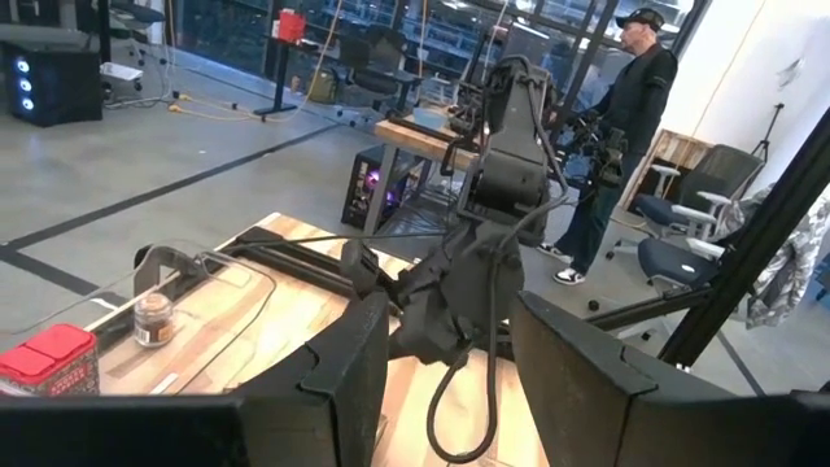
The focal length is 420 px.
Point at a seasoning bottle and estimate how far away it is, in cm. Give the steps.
Location: (153, 306)
Opposite edges: (153, 293), (153, 347)
Size in pixels = 347 − 293 = 54 px
True size ≈ 6.7 cm
Depth = focal length × true size ÷ size in pixels = 420 × 6.7 ÷ 54 = 52.1 cm
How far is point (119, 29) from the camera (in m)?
4.417
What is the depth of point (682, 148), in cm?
389.2
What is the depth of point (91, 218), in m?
2.188
